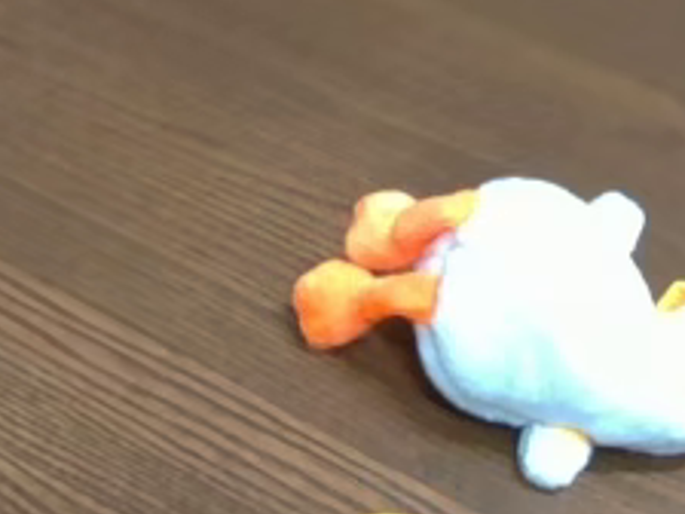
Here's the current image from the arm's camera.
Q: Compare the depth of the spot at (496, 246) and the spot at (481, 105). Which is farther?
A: the spot at (481, 105)
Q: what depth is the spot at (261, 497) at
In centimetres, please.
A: about 29.2 cm
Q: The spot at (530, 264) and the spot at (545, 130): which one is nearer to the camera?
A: the spot at (530, 264)
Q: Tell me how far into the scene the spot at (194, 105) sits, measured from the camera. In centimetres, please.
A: about 45.9 cm
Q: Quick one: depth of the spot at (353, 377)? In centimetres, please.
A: about 34.2 cm
